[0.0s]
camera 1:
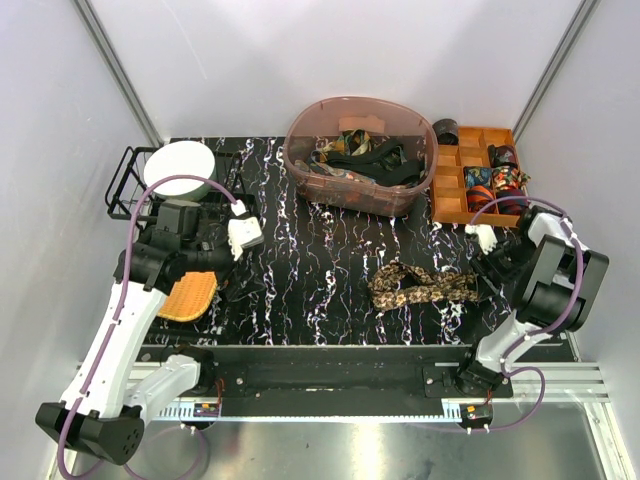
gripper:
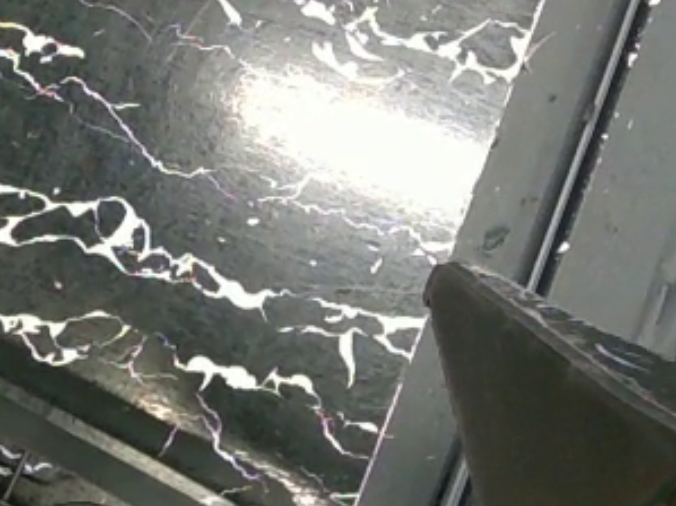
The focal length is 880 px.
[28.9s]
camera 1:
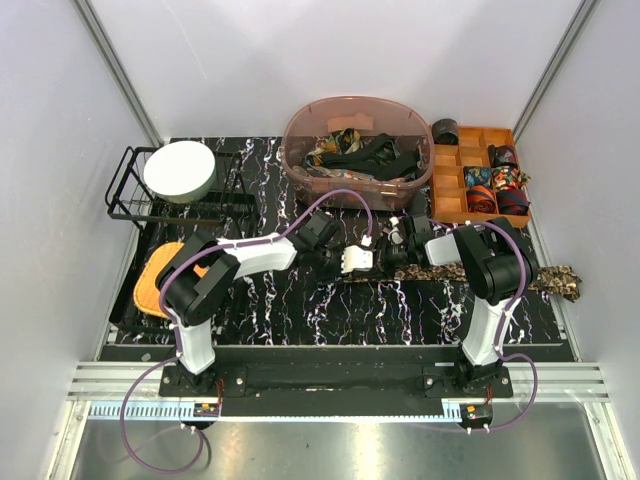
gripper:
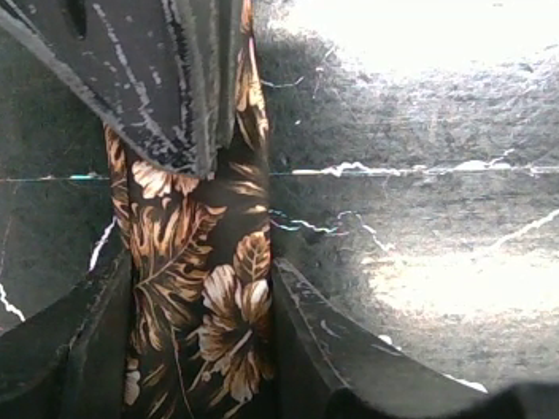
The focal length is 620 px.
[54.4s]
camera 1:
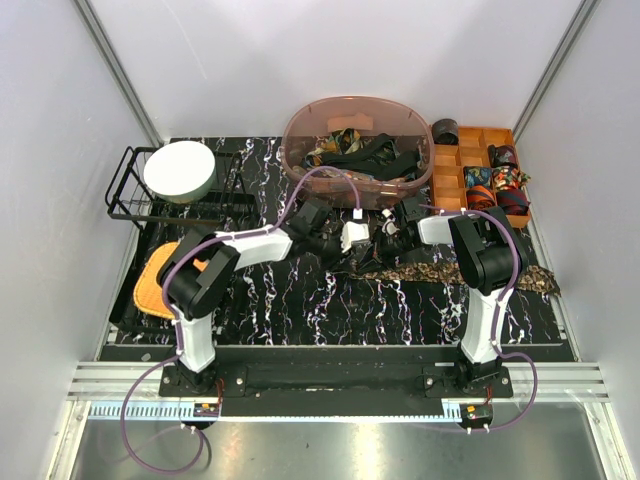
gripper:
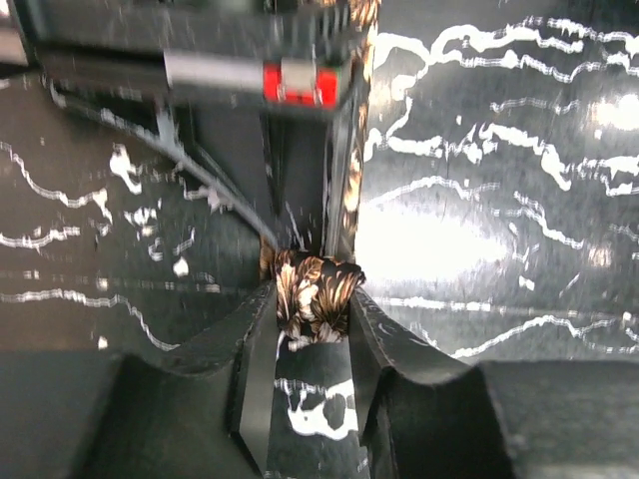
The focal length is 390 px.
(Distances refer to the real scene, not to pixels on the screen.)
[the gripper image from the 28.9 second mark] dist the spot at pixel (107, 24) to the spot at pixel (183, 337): 7 centimetres
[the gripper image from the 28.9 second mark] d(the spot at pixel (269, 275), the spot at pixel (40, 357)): 6 centimetres
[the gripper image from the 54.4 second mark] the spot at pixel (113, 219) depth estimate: 18 centimetres
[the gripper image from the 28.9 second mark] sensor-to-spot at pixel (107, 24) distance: 10 centimetres
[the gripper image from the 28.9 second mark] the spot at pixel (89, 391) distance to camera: 9 centimetres
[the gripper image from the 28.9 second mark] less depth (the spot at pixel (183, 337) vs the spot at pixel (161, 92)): the spot at pixel (161, 92)
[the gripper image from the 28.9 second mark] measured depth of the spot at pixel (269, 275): 13 centimetres
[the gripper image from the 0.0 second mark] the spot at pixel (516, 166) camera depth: 39 centimetres
